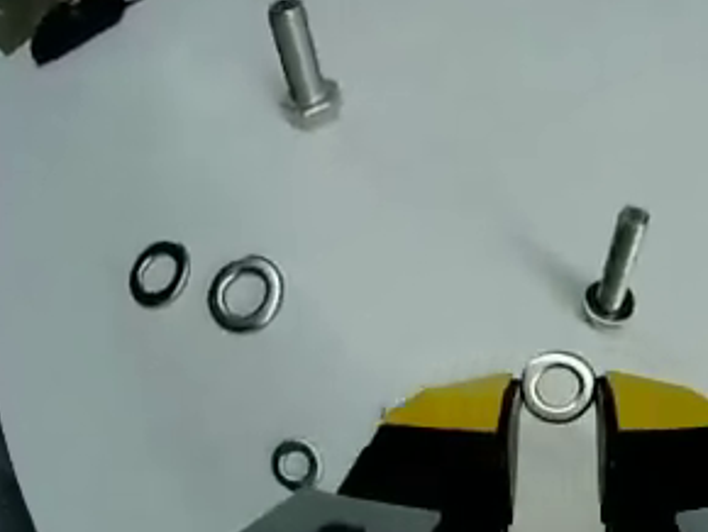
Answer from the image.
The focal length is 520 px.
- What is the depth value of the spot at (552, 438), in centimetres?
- 16.2 centimetres.
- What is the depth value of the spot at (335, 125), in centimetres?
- 26.9 centimetres.
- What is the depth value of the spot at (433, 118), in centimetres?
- 25.6 centimetres.
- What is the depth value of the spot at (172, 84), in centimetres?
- 33.1 centimetres.
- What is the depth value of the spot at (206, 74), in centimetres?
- 32.7 centimetres.
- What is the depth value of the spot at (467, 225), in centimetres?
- 21.6 centimetres.
